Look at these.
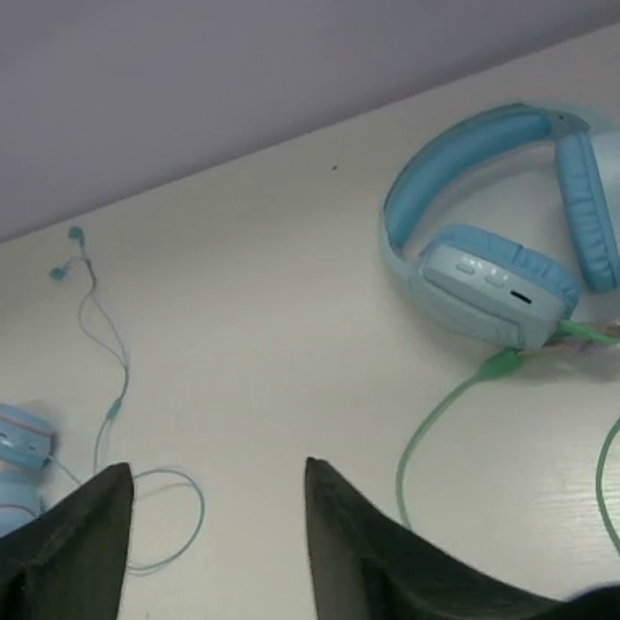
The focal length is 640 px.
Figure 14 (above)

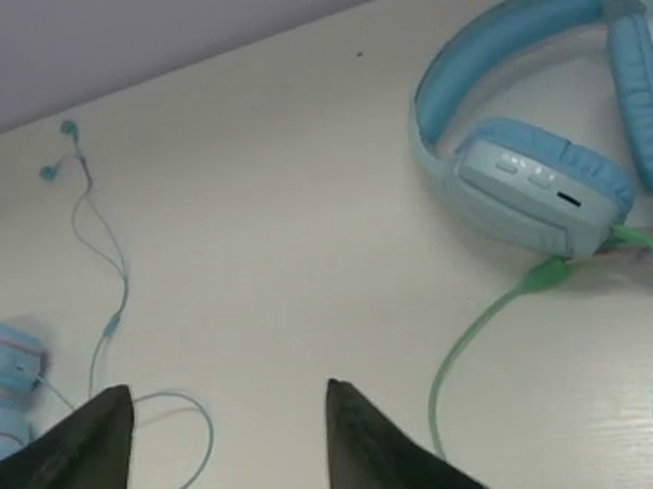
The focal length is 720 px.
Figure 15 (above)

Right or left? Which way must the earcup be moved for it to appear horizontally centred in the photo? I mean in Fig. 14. left
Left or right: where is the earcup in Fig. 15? right
